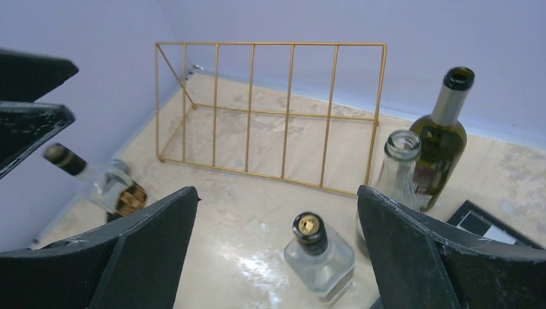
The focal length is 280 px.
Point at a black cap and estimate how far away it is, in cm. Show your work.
Location: (57, 154)
Opposite edges: (59, 167), (70, 150)
Apparent size = sqrt((70 - 59)^2 + (167 - 150)^2) = 20 px
Actual size: about 2.9 cm
Distance from the camera = focal length * actual size / apparent size = 280 * 2.9 / 20 = 40.6 cm
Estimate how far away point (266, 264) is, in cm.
51.6
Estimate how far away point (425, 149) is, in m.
0.373
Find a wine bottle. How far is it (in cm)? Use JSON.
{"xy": [107, 187], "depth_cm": 45.3}
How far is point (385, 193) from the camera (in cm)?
31.1
